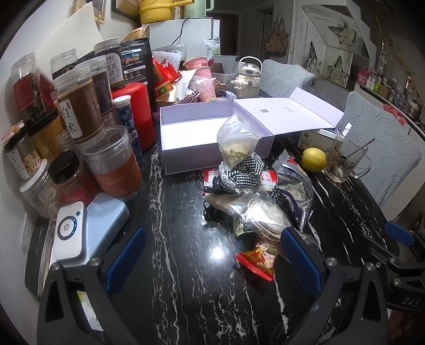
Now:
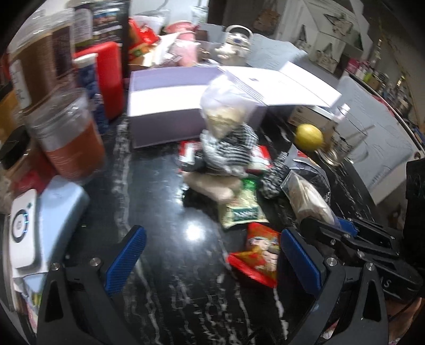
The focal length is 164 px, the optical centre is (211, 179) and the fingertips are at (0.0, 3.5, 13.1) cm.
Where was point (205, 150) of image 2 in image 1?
[221, 177]
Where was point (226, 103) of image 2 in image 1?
[236, 140]
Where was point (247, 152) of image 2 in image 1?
[255, 177]
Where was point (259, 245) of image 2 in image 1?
[261, 247]
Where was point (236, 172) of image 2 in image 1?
[245, 193]
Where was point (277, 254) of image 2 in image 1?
[274, 255]
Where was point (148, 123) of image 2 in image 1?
[177, 155]
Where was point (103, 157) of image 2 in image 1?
[141, 181]
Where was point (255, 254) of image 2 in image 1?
[257, 253]
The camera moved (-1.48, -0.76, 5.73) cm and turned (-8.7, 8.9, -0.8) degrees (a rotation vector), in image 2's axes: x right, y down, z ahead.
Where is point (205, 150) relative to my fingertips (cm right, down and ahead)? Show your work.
In image 1: (221, 177)
Lens distortion: small
With the camera's turn undone = (221, 177) rotated by (8.7, -8.9, 0.8) degrees = (196, 152)
Disparity in x = 196 - 205 = -9 px, too small to triangulate
Estimated depth ≈ 15.1 cm
Right of the camera = (x - centre x) × depth / focal length = (205 - 211) × 15.1 / 164 = -0.6 cm
Down from the camera = (y - centre y) × depth / focal length = (150 - 179) × 15.1 / 164 = -2.7 cm
Offset = (right, down, depth) - fingertips = (-0.6, -2.7, 15.1) - (0.0, 3.5, 13.1) = (-0.6, -6.2, 2.0) cm
Between the fingers? no
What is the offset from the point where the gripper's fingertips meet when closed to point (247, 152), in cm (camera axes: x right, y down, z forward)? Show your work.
In image 1: (255, 177)
Lens distortion: small
With the camera's turn undone = (255, 177) rotated by (8.7, -8.9, 0.8) degrees = (229, 153)
Disparity in x = 229 - 247 = -18 px
Pixels from centre = 229 - 211 = 18 px
Depth = (focal length × move right - pixels from centre × move ahead) / disparity = (164 × (-1.48) - 18 × 5.73) / (-18) = (-242.72 - 103.14) / (-18) = -345.86 / (-18) = 19.2 cm
Right of the camera ≈ 4.4 cm
Down from the camera ≈ -3.2 cm
Offset = (right, down, depth) - fingertips = (4.4, -3.2, 19.2) - (0.0, 3.5, 13.1) = (4.4, -6.7, 6.1) cm
Between the fingers? no
